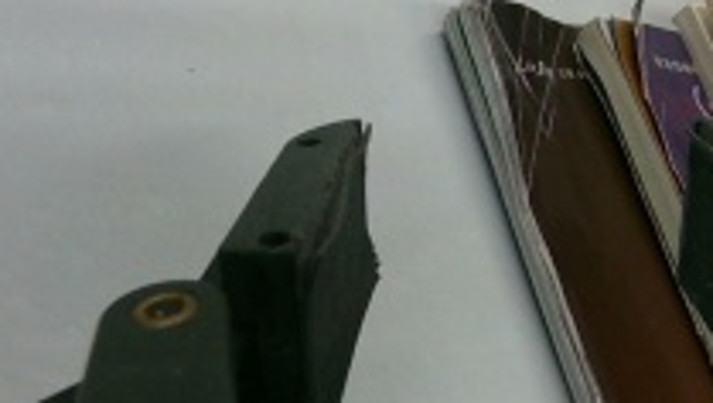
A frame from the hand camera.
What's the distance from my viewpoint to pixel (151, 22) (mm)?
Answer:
approximately 176 mm
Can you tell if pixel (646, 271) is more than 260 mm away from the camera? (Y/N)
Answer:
N
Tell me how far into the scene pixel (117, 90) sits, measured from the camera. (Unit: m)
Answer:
approximately 0.165 m
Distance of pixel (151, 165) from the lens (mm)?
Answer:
approximately 160 mm
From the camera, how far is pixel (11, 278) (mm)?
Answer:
approximately 142 mm
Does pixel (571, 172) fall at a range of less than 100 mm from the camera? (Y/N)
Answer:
N
